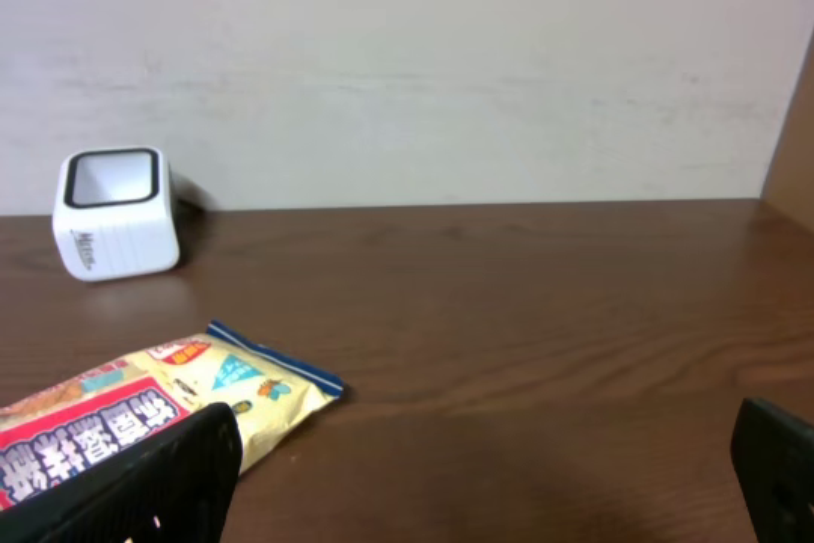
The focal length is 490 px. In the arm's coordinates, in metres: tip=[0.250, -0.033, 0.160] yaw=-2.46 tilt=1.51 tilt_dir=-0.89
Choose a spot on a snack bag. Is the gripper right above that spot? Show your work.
Snack bag: pixel (98, 412)
Spot straight below the gripper: below the image
Gap right in the image ≈ -0.195 m
Gap up in the image ≈ 0.118 m
Image right, in the arm's axes = (cos(yaw), sin(yaw)) = (cos(-2.46), sin(-2.46)) = (-0.777, -0.630)
Image up, in the arm's axes = (-sin(yaw), cos(yaw)) = (0.630, -0.777)
Move = gap right × image right + gap up × image up = -0.195 × (-0.777, -0.630) + 0.118 × (0.630, -0.777) = (0.226, 0.031) m
New position = tip + move = (0.250, -0.033) + (0.226, 0.031) = (0.476, -0.002) m
Length of the move = √(0.226² + 0.031²) = 0.228 m
Lined up (within 0.02 m)? 0.228 ≥ 0.02, so no
